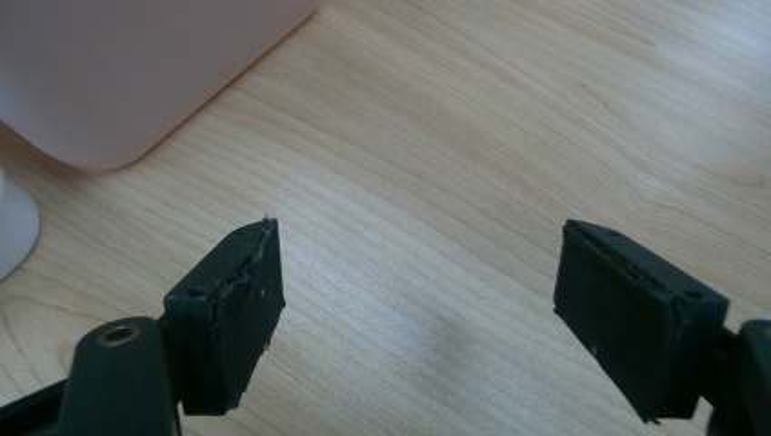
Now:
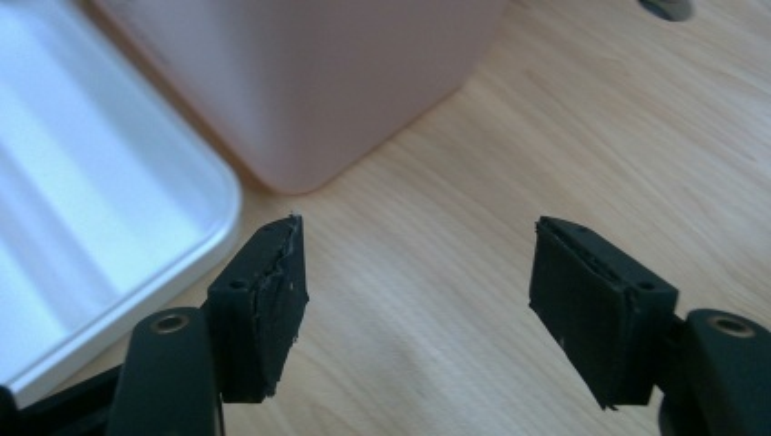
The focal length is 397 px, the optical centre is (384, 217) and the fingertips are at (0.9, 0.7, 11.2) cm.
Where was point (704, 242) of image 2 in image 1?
[610, 138]
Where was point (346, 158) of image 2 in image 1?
[170, 121]
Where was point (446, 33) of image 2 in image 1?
out of view
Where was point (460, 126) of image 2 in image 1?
[317, 58]
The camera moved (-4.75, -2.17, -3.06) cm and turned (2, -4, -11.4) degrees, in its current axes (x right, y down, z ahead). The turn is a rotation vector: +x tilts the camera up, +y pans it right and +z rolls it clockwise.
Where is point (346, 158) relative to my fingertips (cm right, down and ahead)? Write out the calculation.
Match in image 1: (170, 121)
Lens distortion: small
Corrected for the turn = (170, 121) rotated by (-2, 4, 11.4) degrees = (227, 102)
Shift in x = 227 - 346 = -119 px
Pixels from centre = 227 - 384 = -157 px
Depth = (focal length * move right - pixels from centre * move ahead) / shift = (397 * (-4.75) - (-157) * (-3.06)) / (-119) = (-1885.75 - 480.42) / (-119) = -2366.17 / (-119) = 19.9 cm
Right of the camera = (x - centre x) * depth / focal length = (346 - 384) * 19.9 / 397 = -1.9 cm
Down from the camera = (y - centre y) * depth / focal length = (158 - 217) * 19.9 / 397 = -3.0 cm
Offset = (right, down, depth) - fingertips = (-1.9, -3.0, 19.9) - (0.9, 0.7, 11.2) = (-2.8, -3.7, 8.7) cm
Between the fingers? no
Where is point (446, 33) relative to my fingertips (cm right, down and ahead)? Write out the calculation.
Match in image 1: out of view, so can't triangulate
Estimated depth: about 17.7 cm
Right of the camera = (x - centre x) * depth / focal length = (446 - 384) * 17.7 / 397 = 2.8 cm
Down from the camera = (y - centre y) * depth / focal length = (33 - 217) * 17.7 / 397 = -8.2 cm
Offset = (right, down, depth) - fingertips = (2.8, -8.2, 17.7) - (0.9, 0.7, 11.2) = (1.9, -8.9, 6.5) cm
Between the fingers? no
